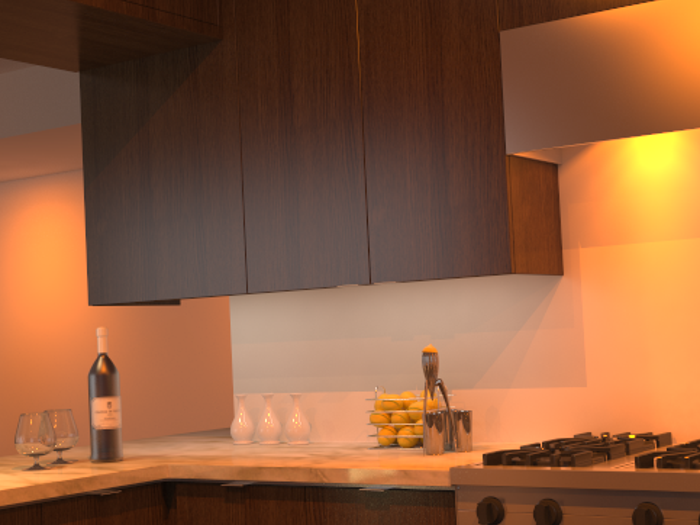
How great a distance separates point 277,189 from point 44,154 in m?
5.47

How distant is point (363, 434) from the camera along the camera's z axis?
3.89 metres

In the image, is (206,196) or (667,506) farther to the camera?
(206,196)

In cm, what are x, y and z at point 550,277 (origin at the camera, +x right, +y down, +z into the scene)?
(55, 4, 355)

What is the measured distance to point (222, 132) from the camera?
12.6 ft

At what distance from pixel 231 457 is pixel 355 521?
1.82 ft

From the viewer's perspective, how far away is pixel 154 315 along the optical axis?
918 centimetres

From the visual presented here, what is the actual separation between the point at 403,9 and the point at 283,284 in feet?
2.77

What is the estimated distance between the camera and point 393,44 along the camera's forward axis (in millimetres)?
3495

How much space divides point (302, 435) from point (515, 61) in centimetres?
131

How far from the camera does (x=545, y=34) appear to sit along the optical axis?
3.23 metres

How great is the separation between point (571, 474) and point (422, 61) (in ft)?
4.05

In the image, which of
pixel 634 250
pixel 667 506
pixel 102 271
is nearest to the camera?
pixel 667 506

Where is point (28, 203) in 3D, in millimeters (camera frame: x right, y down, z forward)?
(-2494, -454, 9948)

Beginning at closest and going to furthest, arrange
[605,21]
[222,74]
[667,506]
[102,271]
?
[667,506] < [605,21] < [222,74] < [102,271]

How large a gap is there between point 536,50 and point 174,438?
1.93 m

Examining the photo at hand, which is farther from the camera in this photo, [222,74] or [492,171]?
[222,74]

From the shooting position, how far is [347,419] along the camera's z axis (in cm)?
392

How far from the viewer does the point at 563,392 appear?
3518 millimetres

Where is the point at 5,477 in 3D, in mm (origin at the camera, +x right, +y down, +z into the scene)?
(-879, 548, 3259)

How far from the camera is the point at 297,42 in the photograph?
3680 mm

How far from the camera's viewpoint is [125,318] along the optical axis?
30.6 feet

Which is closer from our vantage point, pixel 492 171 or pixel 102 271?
pixel 492 171
